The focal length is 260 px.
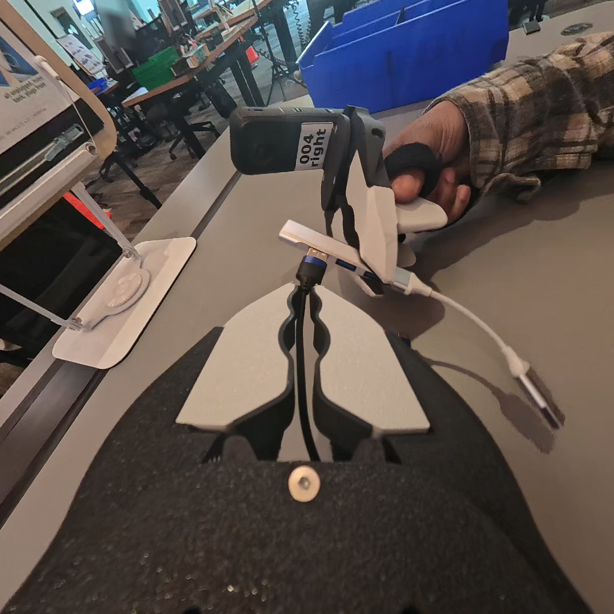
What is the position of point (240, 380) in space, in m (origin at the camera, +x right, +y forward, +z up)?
(-0.019, 0.074, -0.021)

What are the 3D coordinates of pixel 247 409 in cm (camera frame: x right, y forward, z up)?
(-1.6, 6.7, -2.6)

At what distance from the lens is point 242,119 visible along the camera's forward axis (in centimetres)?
18.4

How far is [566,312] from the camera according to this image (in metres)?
0.186

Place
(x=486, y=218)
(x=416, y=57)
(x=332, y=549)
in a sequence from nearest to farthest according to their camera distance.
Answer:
1. (x=332, y=549)
2. (x=486, y=218)
3. (x=416, y=57)

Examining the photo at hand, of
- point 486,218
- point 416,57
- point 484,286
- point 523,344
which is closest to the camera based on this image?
point 523,344

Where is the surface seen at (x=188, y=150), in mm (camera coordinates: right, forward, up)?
(-1454, 3162, 1917)

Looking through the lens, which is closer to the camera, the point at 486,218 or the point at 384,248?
the point at 384,248

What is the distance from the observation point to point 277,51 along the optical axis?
12.807ft

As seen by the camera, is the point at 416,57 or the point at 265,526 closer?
the point at 265,526

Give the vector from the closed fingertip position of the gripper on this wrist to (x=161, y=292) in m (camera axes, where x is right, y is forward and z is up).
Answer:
(-0.204, 0.219, 0.010)

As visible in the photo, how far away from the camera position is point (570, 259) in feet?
0.674

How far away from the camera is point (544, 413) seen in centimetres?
15.5

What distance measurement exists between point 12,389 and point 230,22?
11.255ft

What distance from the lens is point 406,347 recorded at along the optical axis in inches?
3.46

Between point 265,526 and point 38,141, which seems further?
point 38,141

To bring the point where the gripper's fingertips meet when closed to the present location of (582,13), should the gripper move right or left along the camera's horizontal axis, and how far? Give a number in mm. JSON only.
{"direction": "right", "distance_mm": 437}

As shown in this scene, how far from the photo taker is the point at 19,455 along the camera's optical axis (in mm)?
287

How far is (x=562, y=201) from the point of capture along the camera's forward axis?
0.776ft

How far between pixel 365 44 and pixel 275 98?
3.471 meters

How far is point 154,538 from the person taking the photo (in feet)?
0.139

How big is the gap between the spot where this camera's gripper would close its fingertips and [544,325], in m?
0.179

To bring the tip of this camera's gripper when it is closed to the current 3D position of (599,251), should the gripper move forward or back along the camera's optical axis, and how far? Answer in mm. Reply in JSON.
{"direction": "forward", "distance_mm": 57}

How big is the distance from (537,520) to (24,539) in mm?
396

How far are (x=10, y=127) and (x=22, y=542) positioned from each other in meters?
0.389

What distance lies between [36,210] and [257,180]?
30.4 centimetres

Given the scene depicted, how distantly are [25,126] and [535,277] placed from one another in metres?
0.499
